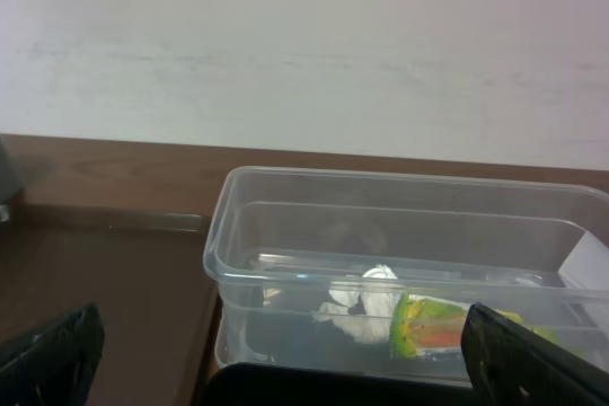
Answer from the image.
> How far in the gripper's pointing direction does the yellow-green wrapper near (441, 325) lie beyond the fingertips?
approximately 12.4 cm
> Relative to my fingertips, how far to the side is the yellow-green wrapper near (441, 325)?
right: 11.4 cm
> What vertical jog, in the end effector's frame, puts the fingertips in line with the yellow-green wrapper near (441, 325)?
down: 11.3 cm
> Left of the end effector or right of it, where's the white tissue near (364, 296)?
right
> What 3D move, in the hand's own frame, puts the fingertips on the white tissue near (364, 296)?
right: 5.5 cm, then down: 8.0 cm, then forward: 11.5 cm
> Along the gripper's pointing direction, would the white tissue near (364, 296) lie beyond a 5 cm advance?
yes
